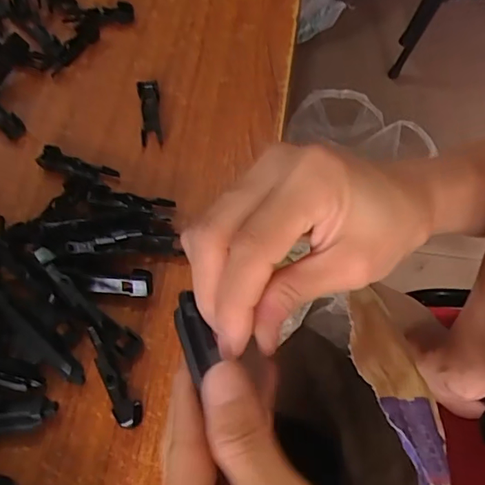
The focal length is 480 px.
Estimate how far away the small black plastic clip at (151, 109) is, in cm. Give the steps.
Edge pixels: (154, 80), (160, 145)
Real size ≈ 4.7 cm
Apparent size = √((160 − 154)² + (145 − 80)²) = 65 px
Depth = focal length × real size ÷ apparent size = 480 × 4.7 ÷ 65 = 34.7 cm
